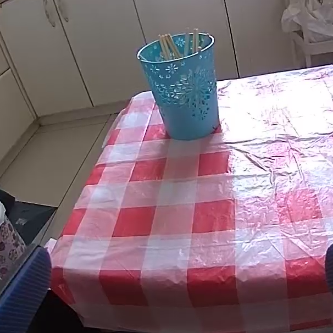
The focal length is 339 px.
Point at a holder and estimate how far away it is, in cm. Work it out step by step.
Position in the image: (184, 88)
Edge pixels: (150, 88), (216, 84)
Size in the image = sqrt((216 - 150)^2 + (88 - 84)^2) = 66 px
True size: about 10.8 cm
Distance = focal length * true size / size in the image = 339 * 10.8 / 66 = 55.5 cm
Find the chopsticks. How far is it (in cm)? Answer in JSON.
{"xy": [167, 45], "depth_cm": 59.1}
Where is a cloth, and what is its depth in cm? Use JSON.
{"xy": [242, 203], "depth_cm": 44.1}
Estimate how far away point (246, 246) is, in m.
0.379
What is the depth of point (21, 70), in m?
1.559
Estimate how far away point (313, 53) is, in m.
1.059
